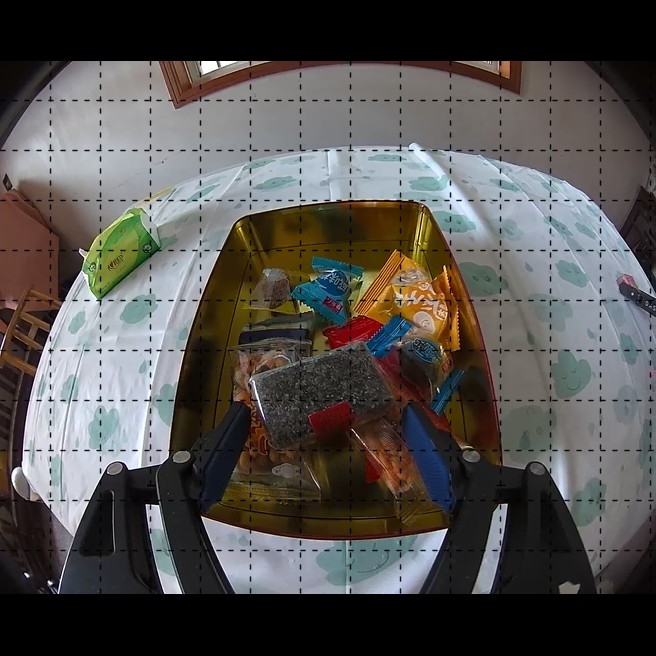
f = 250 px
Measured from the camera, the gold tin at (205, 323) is 16.2 cm away.
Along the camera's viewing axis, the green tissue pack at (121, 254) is 25.3 cm out.
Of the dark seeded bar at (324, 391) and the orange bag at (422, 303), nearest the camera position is the dark seeded bar.
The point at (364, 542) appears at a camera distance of 11.9 cm.
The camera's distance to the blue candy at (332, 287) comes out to 18.0 cm.
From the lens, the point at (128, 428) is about 17.0 cm away.
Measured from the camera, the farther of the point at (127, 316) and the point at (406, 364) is the point at (127, 316).
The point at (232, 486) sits 12.0 cm from the camera.
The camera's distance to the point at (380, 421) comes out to 12.6 cm.
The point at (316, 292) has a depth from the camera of 18.1 cm.
